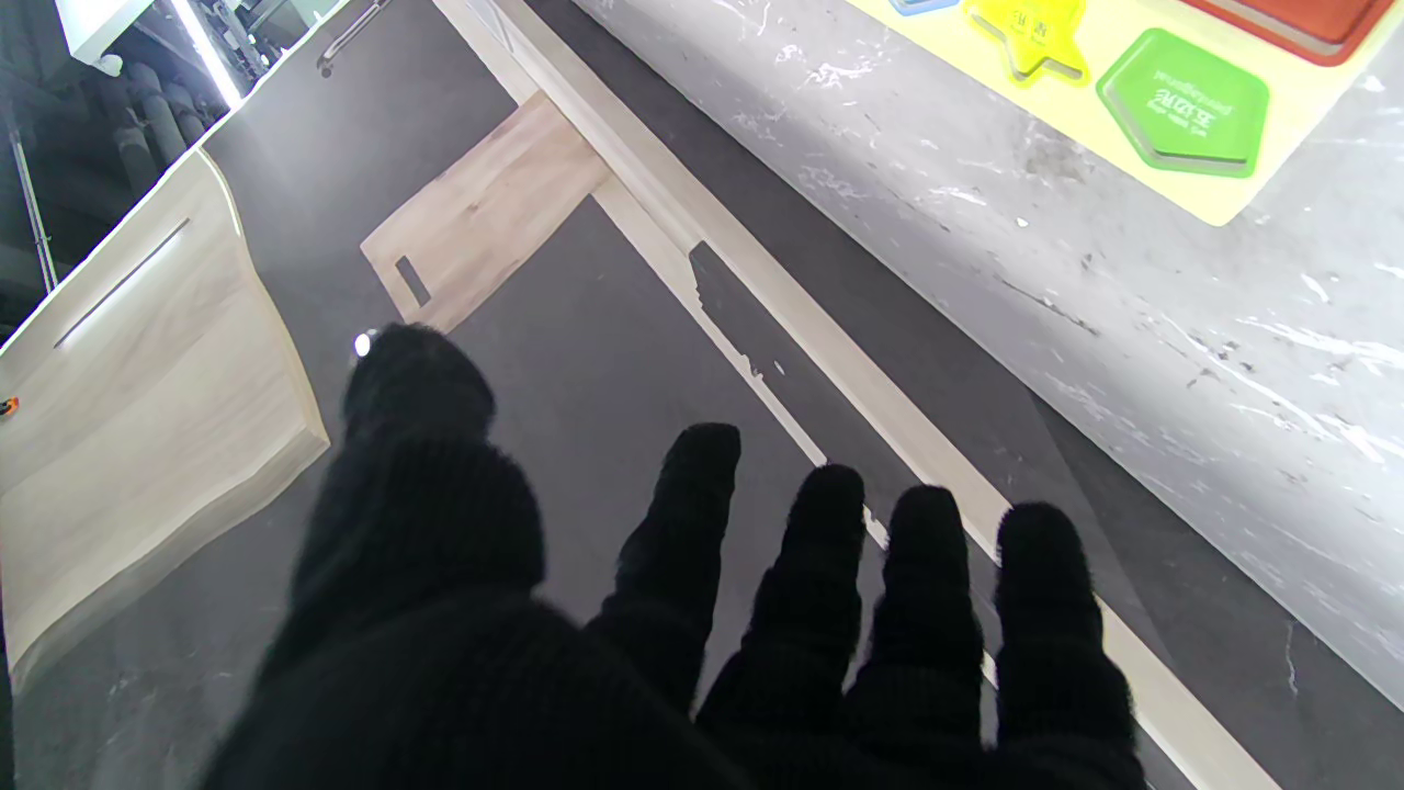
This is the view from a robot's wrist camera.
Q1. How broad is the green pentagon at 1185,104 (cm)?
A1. roughly 5 centimetres

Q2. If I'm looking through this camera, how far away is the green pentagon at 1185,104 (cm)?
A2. roughly 17 centimetres

